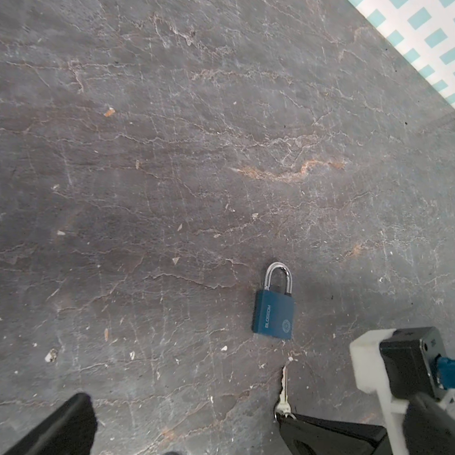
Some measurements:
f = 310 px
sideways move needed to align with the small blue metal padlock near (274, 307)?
26 millimeters right.
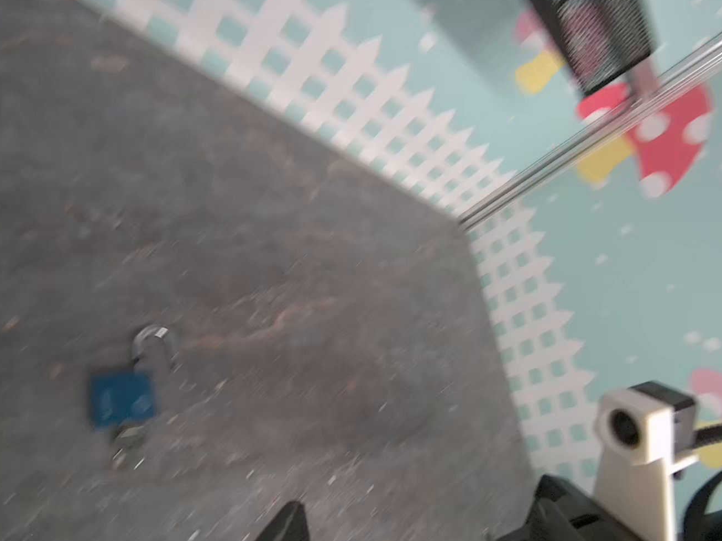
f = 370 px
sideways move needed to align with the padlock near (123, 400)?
212 millimeters left.
